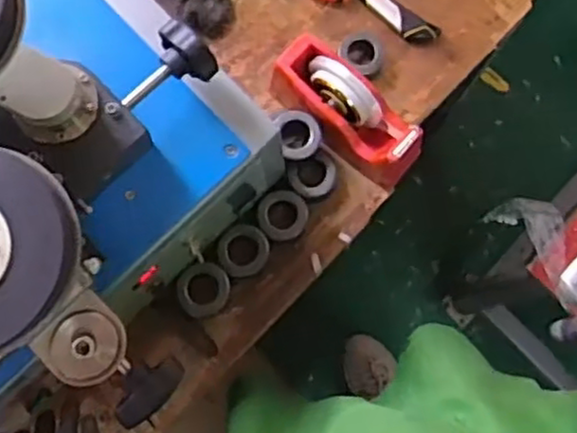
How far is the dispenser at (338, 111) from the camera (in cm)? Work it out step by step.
Endpoints: (281, 52), (412, 164)
Physical size ≈ 21.0 cm
Size in pixels = √((412 - 281)² + (164 - 52)²) = 172 px
Focal length ≈ 700 px
Depth = focal length · physical size / size in pixels = 700 · 21.0 / 172 = 85.5 cm
